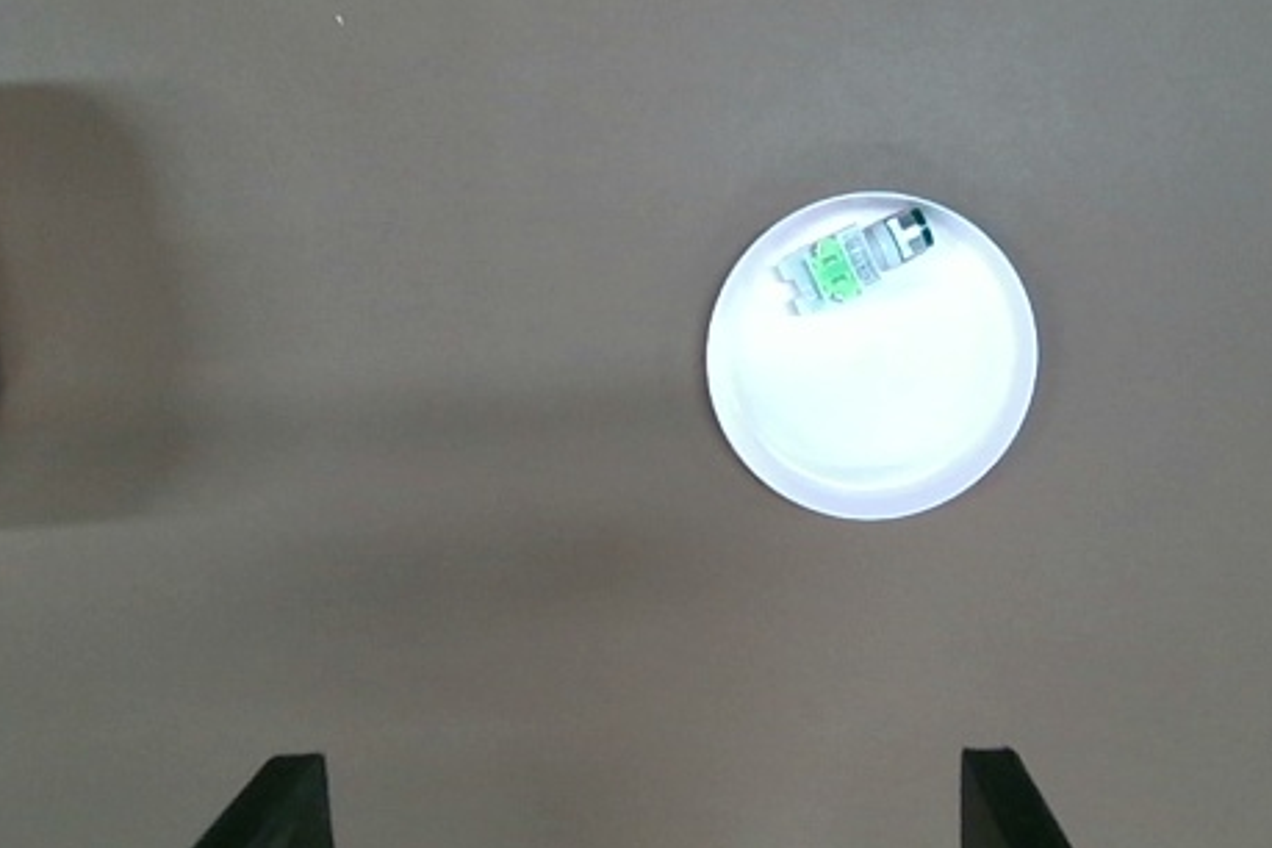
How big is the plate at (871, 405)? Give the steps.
True size ≈ 18.4 cm
Opposite edges: (755, 472), (988, 239)
Apparent size = √((988 − 755)² + (472 − 239)²) = 330 px
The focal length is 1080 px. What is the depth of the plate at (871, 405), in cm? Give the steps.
Depth = focal length × true size ÷ apparent size = 1080 × 18.4 ÷ 330 = 60.2 cm
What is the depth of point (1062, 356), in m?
0.612
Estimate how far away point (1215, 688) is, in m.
0.637
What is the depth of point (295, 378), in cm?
62.7
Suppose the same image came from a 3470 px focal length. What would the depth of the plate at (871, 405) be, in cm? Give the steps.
Depth = focal length × true size ÷ apparent size = 3470 × 18.4 ÷ 330 = 193.5 cm
